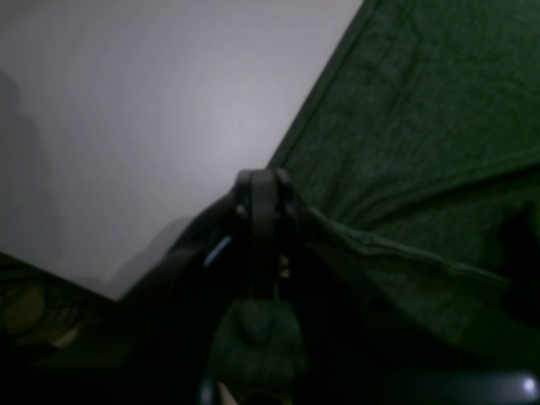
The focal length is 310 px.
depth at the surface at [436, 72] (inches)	8
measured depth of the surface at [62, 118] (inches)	7
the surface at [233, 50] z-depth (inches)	8
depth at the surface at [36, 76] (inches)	8
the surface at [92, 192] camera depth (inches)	7
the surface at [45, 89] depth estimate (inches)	8
